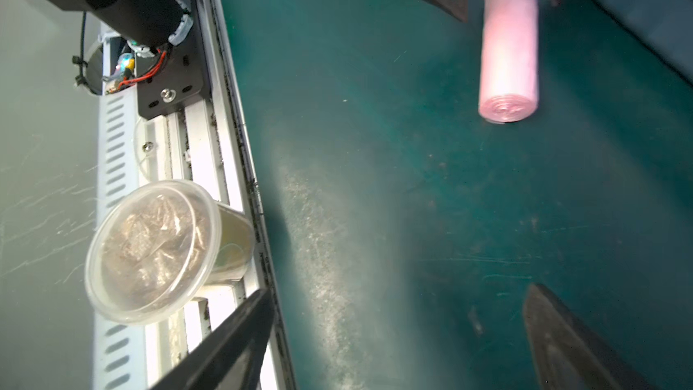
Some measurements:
The side of the gripper that the pink roll is on is the right.
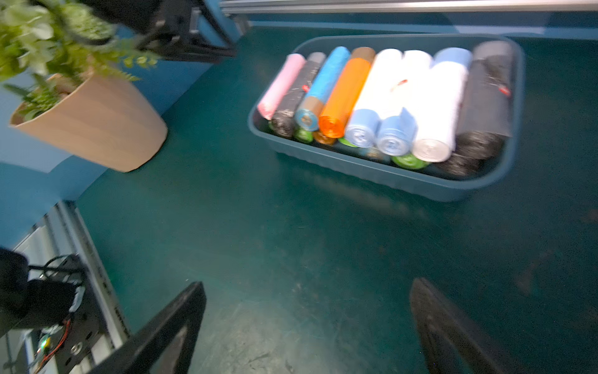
The side of the gripper that the grey roll at (283, 121) is on is the left.
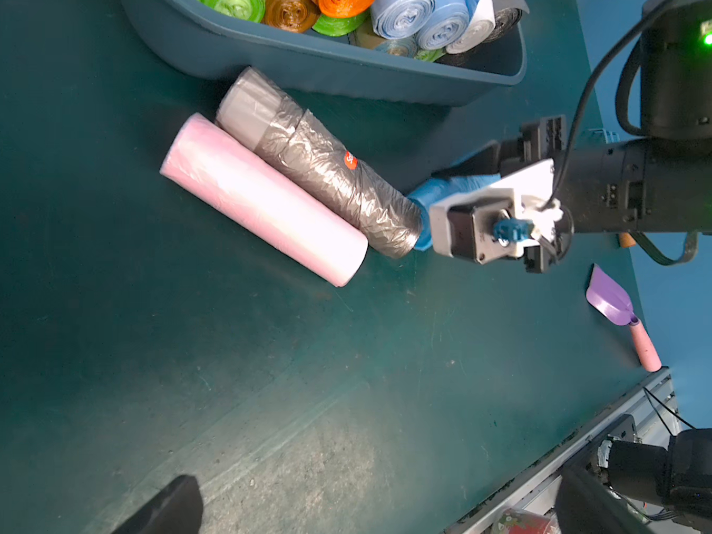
The side of the gripper that the blue-grey storage box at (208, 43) is on is the left.
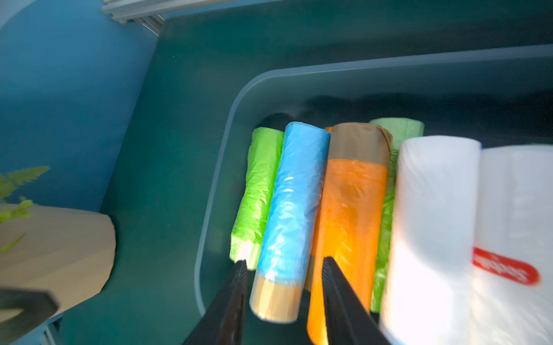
The side of the gripper that the blue roll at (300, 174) is on is the right.
